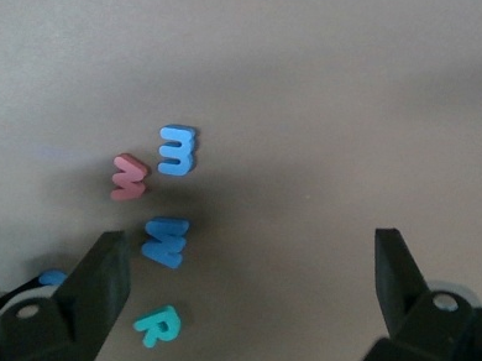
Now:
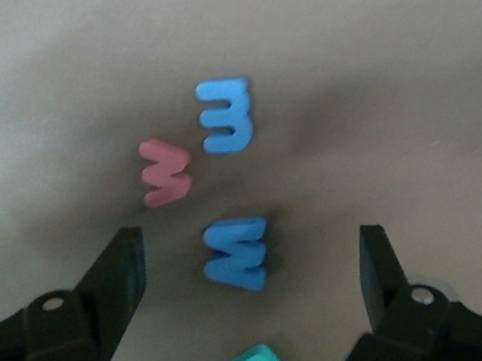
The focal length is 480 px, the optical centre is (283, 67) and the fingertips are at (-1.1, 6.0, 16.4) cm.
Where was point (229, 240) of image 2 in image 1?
[163, 232]
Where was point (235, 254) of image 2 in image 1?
[164, 241]
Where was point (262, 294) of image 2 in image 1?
[177, 271]
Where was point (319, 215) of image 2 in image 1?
[226, 226]
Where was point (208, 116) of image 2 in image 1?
[164, 149]
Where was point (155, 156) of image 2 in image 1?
[123, 167]
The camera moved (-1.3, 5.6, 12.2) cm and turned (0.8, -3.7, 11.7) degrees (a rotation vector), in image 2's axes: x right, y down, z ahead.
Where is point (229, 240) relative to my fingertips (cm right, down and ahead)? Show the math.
Same point in image 1: (163, 232)
Lens distortion: small, but the parallax is too slight for a reliable depth
Depth ≈ 24.8 cm
Right of the camera = (x − centre x) × depth / focal length = (229 − 283) × 24.8 / 480 = -2.8 cm
Down from the camera = (y − centre y) × depth / focal length = (240 − 67) × 24.8 / 480 = 8.9 cm
From the fingertips = (right, down, depth) − fingertips = (-2.8, 8.9, 24.8) − (-1.1, 6.0, 16.4) = (-1.7, 2.9, 8.4) cm
Between the fingers? no
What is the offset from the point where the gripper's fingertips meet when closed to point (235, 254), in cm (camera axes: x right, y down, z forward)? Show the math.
Same point in image 1: (164, 241)
Lens distortion: small, but the parallax is too slight for a reliable depth
Depth ≈ 24.9 cm
Right of the camera = (x − centre x) × depth / focal length = (235 − 283) × 24.9 / 480 = -2.5 cm
Down from the camera = (y − centre y) × depth / focal length = (254 − 67) × 24.9 / 480 = 9.7 cm
From the fingertips = (right, down, depth) − fingertips = (-2.5, 9.7, 24.9) − (-1.1, 6.0, 16.4) = (-1.4, 3.7, 8.5) cm
Between the fingers? no
